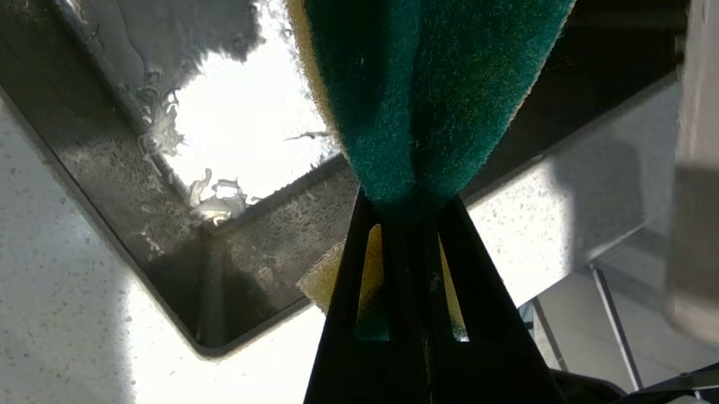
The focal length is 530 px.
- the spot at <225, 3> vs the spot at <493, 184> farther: spot at <225, 3>
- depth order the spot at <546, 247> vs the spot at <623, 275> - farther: spot at <623, 275>
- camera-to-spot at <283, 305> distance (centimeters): 39
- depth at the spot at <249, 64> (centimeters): 54
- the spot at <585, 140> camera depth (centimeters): 40
